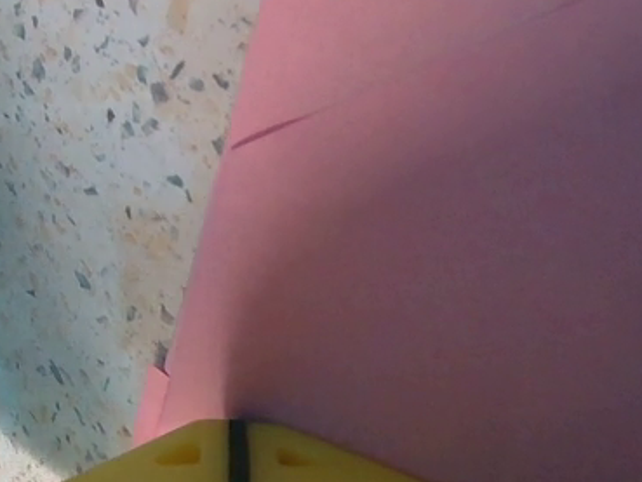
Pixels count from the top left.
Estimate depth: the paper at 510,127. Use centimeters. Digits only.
6.0
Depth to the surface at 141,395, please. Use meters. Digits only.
0.110
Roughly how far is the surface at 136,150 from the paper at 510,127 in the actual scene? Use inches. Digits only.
2.1
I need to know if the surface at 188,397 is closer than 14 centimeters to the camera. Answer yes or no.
yes
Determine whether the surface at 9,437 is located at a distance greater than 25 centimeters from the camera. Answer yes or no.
no
